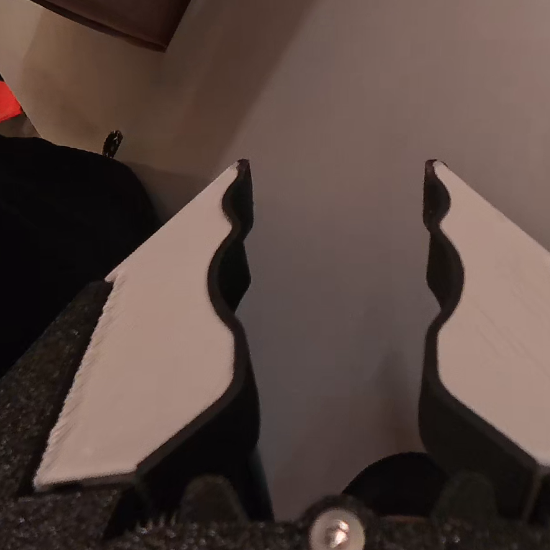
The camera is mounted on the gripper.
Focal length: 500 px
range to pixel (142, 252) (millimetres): 104
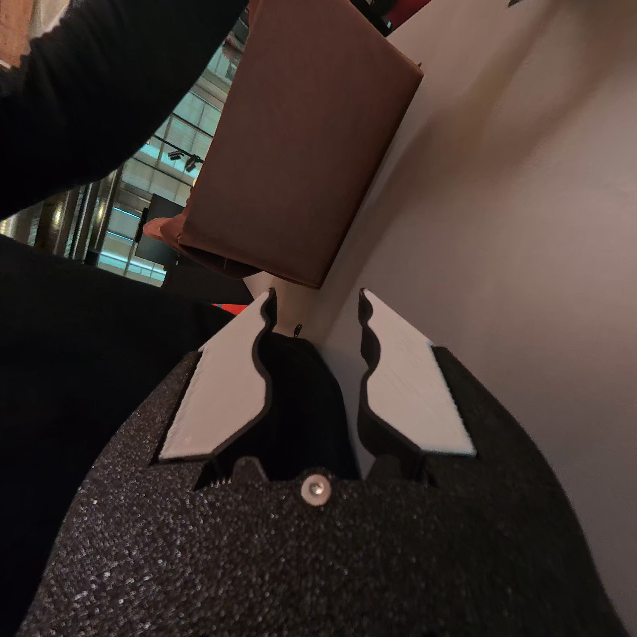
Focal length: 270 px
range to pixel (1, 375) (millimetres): 173
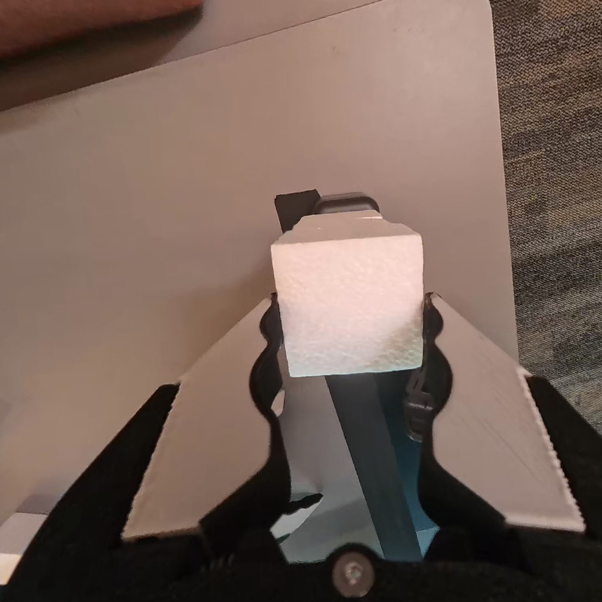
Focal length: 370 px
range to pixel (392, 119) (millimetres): 296
